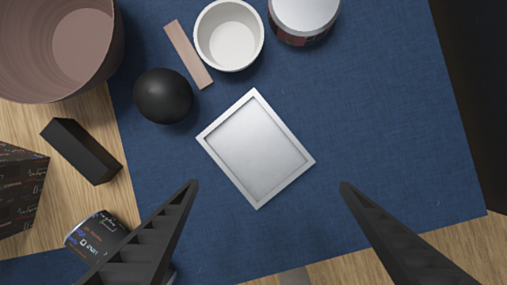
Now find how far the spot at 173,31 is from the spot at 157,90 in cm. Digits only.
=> 10.8
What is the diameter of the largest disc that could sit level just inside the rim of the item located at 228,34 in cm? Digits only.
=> 7.6
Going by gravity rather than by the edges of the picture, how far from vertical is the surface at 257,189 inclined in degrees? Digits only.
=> 90
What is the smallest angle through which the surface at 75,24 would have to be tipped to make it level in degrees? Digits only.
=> 0
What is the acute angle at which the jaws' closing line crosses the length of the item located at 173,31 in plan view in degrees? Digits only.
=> 58
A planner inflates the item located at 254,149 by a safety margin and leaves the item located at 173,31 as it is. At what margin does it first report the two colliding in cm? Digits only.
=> 4.3
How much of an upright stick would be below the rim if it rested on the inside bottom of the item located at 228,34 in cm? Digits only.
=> 2.7
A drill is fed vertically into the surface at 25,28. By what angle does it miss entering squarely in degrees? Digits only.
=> 58
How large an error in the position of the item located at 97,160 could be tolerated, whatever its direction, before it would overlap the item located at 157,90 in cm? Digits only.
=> 8.3
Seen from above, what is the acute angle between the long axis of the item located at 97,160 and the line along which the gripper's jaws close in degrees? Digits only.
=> 42
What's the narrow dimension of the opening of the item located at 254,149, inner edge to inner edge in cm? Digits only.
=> 8.5
